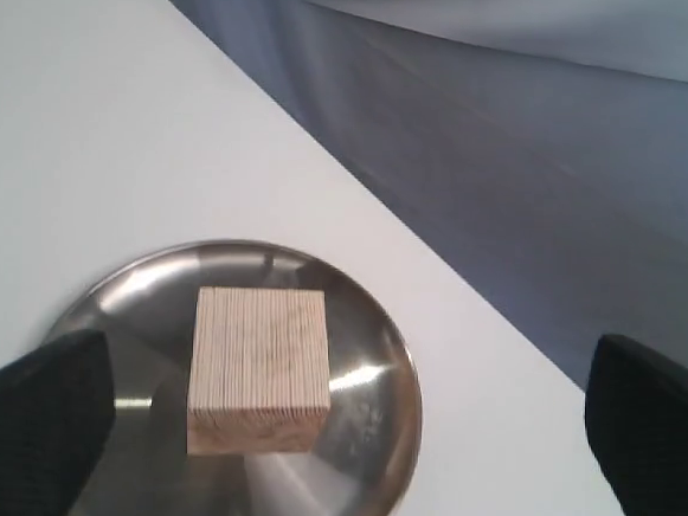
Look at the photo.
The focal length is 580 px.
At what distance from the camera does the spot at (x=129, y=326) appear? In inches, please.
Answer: About 16.5 inches
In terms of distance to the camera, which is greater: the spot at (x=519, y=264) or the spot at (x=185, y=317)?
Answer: The spot at (x=519, y=264)
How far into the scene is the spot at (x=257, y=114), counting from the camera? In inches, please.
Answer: About 23.4 inches
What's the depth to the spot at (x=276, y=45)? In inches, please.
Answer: About 48.2 inches
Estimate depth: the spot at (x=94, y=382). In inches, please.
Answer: About 4.5 inches
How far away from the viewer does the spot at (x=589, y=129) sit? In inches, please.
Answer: About 32.8 inches
